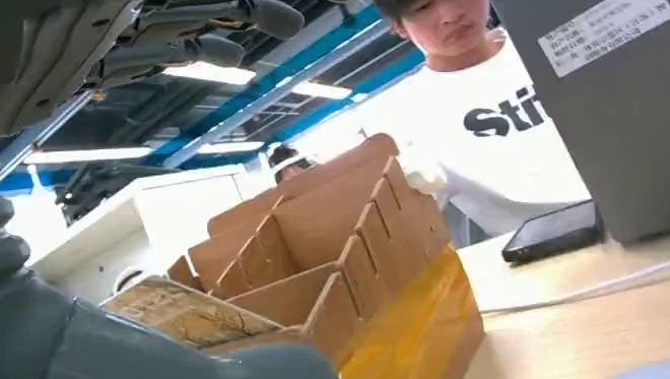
How far away from the viewer does the yellowish patterned card sit? 15.4 cm.
What's the length of the vector from pixel (407,228) to pixel (371,376)? 8.8 cm.
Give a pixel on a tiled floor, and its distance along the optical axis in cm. The camera can't see the tiled floor from here.
I'm trying to tell which is farther from the camera, pixel (370,227) or pixel (311,338). Pixel (370,227).
